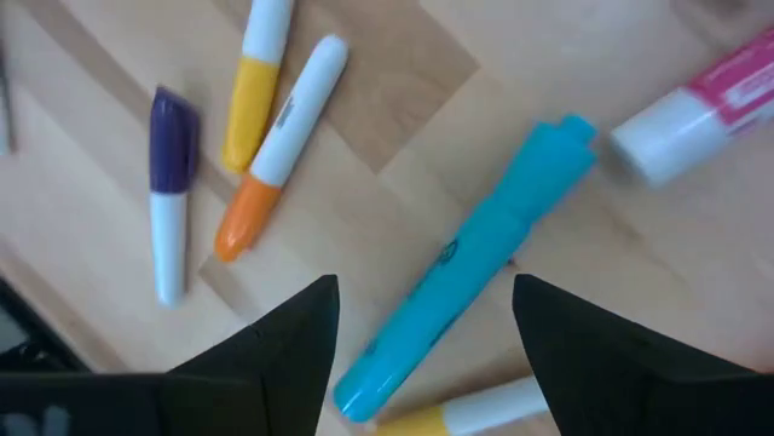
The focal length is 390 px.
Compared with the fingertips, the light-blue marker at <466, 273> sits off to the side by 1.2 cm right.
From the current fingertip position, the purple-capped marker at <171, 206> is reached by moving 9.3 cm left, 0.9 cm up and 4.5 cm forward.
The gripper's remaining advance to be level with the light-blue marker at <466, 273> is 0.5 cm.
